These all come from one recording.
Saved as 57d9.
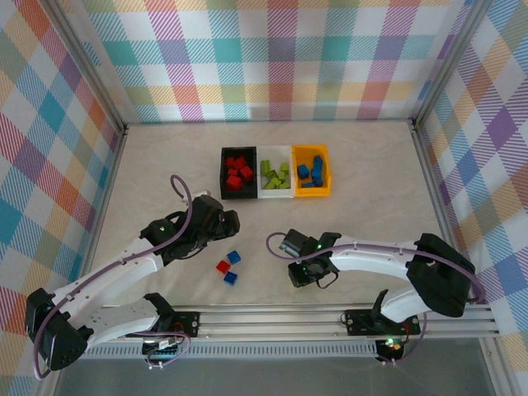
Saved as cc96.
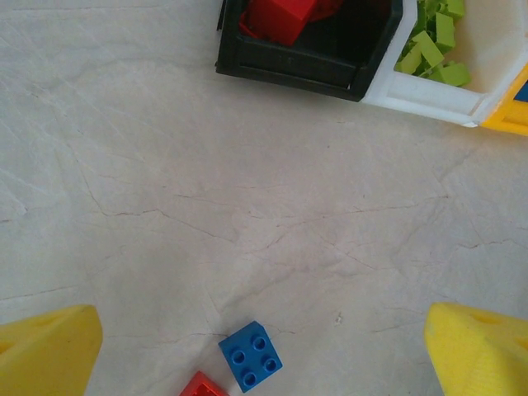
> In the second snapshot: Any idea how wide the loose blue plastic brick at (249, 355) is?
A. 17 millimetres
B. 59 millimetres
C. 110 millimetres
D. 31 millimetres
D.
